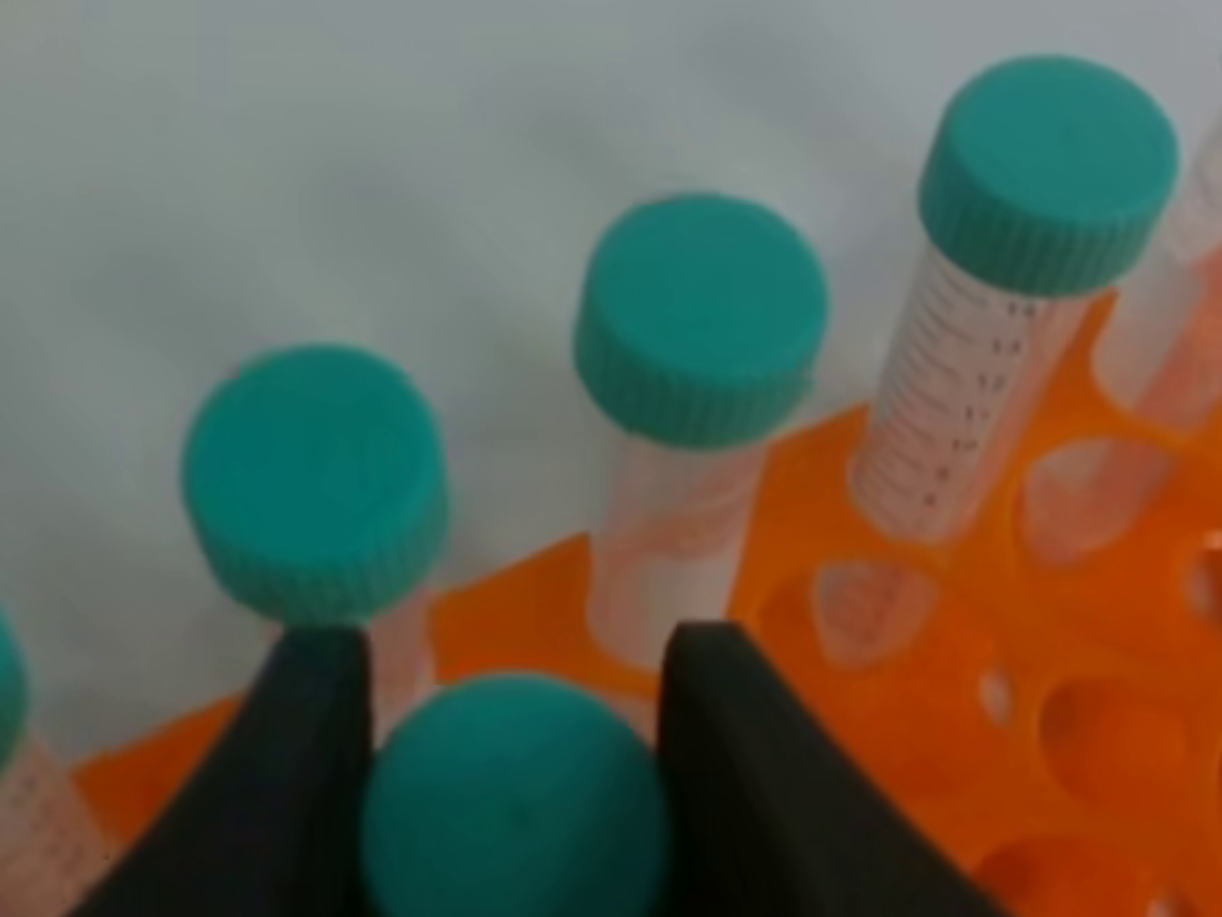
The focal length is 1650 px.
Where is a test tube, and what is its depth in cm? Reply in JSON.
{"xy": [511, 833], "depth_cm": 10.3}
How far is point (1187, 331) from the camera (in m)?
0.201
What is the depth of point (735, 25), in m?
0.320
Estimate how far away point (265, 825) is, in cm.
9.2
